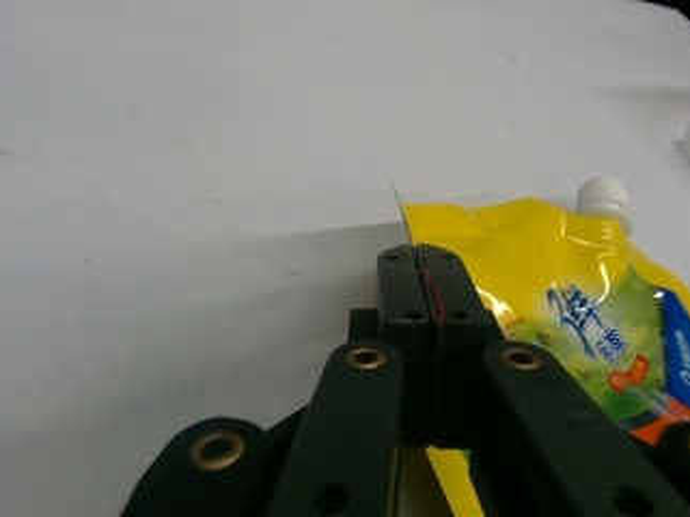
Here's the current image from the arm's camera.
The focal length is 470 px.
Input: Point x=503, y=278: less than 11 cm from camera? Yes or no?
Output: no
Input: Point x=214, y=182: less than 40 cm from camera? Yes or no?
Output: yes
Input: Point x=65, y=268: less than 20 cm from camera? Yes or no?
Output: yes
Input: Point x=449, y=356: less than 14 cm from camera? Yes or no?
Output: yes
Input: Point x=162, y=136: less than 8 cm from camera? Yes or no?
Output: no
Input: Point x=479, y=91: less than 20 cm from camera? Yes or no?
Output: no
